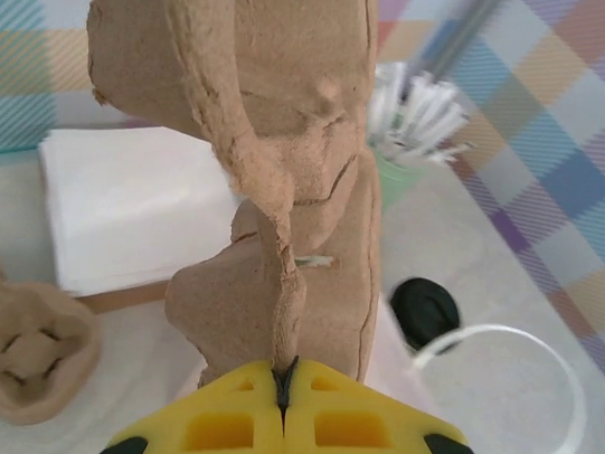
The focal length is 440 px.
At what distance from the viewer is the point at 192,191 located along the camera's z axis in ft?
1.742

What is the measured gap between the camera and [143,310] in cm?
49.9

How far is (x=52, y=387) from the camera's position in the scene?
14.07 inches

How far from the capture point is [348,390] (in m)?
0.076

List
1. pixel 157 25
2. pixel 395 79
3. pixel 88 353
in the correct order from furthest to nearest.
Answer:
pixel 395 79 → pixel 88 353 → pixel 157 25

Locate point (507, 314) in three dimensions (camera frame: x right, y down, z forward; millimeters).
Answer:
(320, 138, 703)

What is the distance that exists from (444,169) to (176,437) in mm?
837

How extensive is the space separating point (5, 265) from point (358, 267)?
487mm

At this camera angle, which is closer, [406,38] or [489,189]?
[406,38]

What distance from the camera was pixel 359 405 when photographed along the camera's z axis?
0.071 meters

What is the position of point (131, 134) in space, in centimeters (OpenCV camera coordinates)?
(-21.5, -11.6, 54.0)

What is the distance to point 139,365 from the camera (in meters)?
0.467

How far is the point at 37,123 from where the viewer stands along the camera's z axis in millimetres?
537

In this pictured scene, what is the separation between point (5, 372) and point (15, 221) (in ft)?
0.641

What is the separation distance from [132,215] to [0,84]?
0.685ft

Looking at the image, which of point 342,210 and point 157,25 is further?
point 342,210

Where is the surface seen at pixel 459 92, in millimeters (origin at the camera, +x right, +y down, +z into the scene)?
(309, -266, 877)

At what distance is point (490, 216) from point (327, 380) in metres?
0.890

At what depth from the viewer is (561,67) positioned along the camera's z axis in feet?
2.366

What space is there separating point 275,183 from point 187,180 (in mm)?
477

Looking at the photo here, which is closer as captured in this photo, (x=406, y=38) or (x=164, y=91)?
(x=164, y=91)

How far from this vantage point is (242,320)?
11.1 centimetres

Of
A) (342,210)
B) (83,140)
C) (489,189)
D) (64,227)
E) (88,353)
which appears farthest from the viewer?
(489,189)
